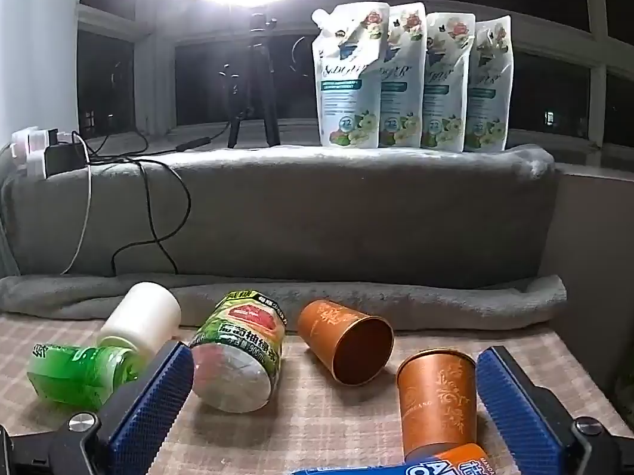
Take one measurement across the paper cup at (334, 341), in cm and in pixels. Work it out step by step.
True size ≈ 9.7 cm
Opposite edges: (297, 330), (388, 359)
Size in the image = √((388 - 297)² + (359 - 330)²) = 96 px
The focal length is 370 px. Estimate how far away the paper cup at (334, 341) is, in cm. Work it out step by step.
Depth = focal length × true size / size in the image = 370 × 9.7 / 96 = 37.4 cm
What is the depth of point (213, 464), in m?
0.26
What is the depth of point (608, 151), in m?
1.04
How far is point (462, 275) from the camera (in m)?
0.44
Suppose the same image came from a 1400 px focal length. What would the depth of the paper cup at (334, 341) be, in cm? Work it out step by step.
Depth = focal length × true size / size in the image = 1400 × 9.7 / 96 = 141.5 cm
